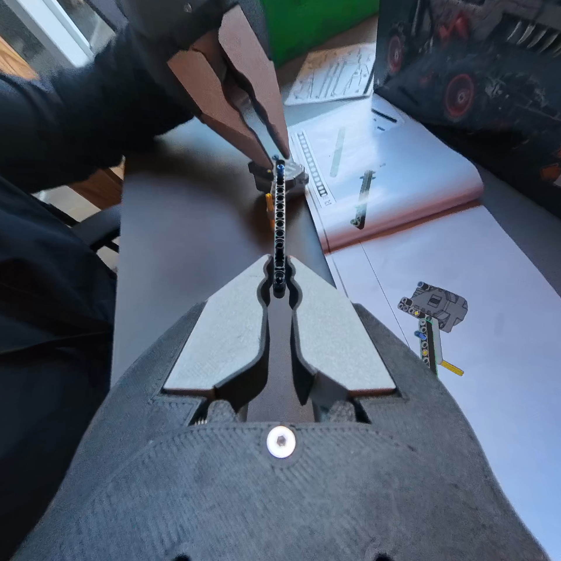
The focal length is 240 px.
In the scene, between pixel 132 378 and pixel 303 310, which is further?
pixel 303 310

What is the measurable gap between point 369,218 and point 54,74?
42.7 cm

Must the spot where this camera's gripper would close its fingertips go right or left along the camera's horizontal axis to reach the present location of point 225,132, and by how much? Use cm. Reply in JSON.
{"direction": "left", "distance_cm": 4.2}

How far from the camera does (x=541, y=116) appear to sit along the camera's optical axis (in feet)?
0.487

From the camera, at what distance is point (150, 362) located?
0.234 ft

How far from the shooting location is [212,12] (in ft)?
0.548

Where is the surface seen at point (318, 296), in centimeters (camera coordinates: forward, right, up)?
(10.0, 1.6, -0.7)

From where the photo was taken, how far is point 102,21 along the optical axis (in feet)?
11.773

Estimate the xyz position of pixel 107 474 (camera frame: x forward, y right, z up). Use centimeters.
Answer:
(4.8, -3.5, -4.0)

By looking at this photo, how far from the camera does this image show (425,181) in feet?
0.626

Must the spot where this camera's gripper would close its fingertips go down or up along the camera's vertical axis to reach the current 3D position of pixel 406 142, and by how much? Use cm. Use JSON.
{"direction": "up", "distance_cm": 12.1}

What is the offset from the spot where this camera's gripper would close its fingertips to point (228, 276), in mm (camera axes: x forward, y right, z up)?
(76, -50, -10)

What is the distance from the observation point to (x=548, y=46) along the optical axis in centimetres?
13.1

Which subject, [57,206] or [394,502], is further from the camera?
[57,206]

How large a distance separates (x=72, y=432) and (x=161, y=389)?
272mm

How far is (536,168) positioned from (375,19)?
35.5cm

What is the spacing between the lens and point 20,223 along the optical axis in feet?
0.832

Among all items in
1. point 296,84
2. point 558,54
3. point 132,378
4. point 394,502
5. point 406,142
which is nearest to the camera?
point 394,502

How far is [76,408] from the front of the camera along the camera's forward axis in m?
0.241

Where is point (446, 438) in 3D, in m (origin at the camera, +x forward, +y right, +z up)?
(0.054, 0.038, -0.037)

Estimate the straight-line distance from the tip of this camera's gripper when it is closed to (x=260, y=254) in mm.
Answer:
79

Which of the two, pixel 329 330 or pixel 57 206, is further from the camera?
pixel 57 206

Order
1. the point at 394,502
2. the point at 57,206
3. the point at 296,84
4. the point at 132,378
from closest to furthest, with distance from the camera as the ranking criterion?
the point at 394,502
the point at 132,378
the point at 296,84
the point at 57,206

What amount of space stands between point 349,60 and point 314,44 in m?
0.079

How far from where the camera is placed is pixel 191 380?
6.6 cm

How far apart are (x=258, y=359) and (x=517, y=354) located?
166mm

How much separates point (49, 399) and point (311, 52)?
54.6 cm
